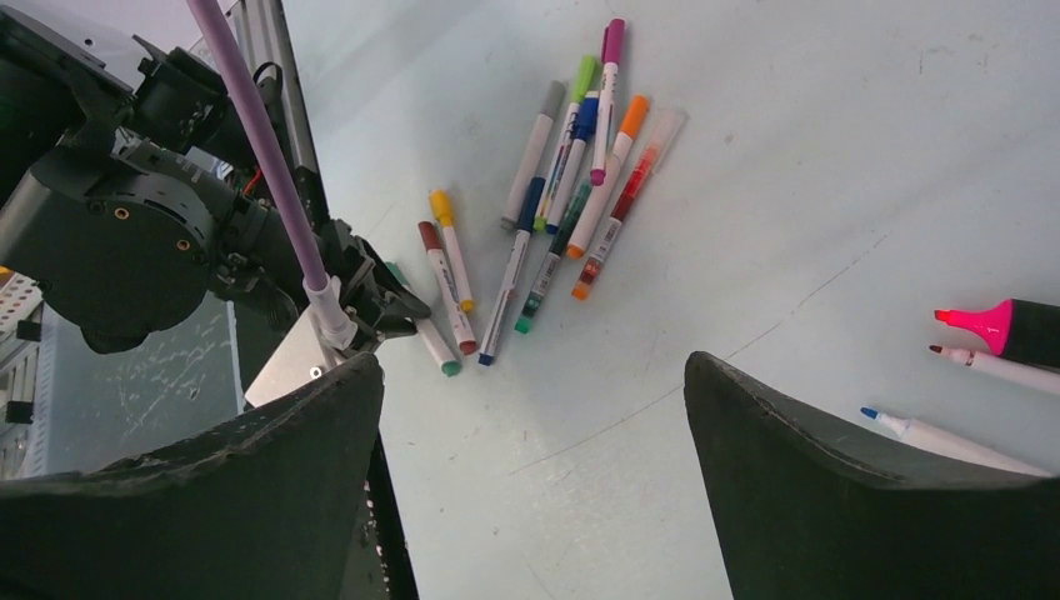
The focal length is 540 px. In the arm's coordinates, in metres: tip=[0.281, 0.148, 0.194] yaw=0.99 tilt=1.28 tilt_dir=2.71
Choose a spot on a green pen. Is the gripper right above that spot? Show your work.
Green pen: at (571, 215)
Where the gripper would land: (688, 435)
Error right in the image ≈ -0.062 m
Error up in the image ≈ 0.152 m
Image right, in the arm's axes = (cos(yaw), sin(yaw)) = (cos(0.99), sin(0.99)) = (0.549, 0.836)
Image up, in the arm's axes = (-sin(yaw), cos(yaw)) = (-0.836, 0.549)
Move = error right · image right + error up · image up = -0.062 · (0.549, 0.836) + 0.152 · (-0.836, 0.549) = (-0.161, 0.032) m
Target = tip + move = (0.281, 0.148) + (-0.161, 0.032) = (0.120, 0.180) m
Distance to move = √((-0.161)² + 0.032²) = 0.164 m
Lined up (within 0.02 m)? 0.164 ≥ 0.02, so no
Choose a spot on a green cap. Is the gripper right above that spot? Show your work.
Green cap: at (586, 71)
Where the gripper would land: (688, 435)
Error right in the image ≈ -0.043 m
Error up in the image ≈ 0.265 m
Image right, in the arm's axes = (cos(yaw), sin(yaw)) = (cos(0.99), sin(0.99)) = (0.549, 0.836)
Image up, in the arm's axes = (-sin(yaw), cos(yaw)) = (-0.836, 0.549)
Move = error right · image right + error up · image up = -0.043 · (0.549, 0.836) + 0.265 · (-0.836, 0.549) = (-0.245, 0.110) m
Target = tip + move = (0.281, 0.148) + (-0.245, 0.110) = (0.036, 0.258) m
Distance to move = √((-0.245)² + 0.110²) = 0.269 m
Lined up (within 0.02 m)? 0.269 ≥ 0.02, so no
